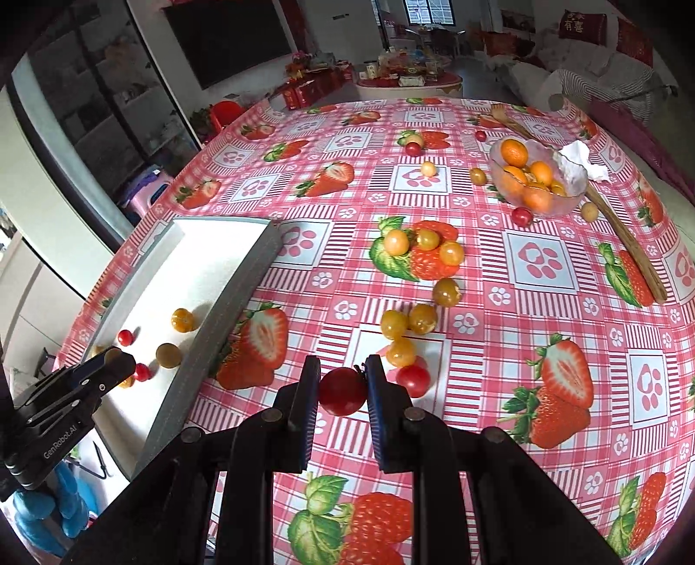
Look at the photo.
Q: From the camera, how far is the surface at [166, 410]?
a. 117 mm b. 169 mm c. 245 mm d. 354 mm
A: b. 169 mm
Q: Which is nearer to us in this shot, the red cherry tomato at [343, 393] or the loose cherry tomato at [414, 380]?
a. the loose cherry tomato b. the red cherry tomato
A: b. the red cherry tomato
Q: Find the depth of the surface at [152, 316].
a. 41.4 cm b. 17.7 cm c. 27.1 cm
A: c. 27.1 cm
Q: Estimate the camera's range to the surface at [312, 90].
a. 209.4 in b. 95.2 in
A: b. 95.2 in
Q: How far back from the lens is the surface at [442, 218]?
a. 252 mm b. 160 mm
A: a. 252 mm
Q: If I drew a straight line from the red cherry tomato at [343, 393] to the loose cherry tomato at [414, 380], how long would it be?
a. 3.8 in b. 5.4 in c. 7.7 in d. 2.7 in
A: d. 2.7 in
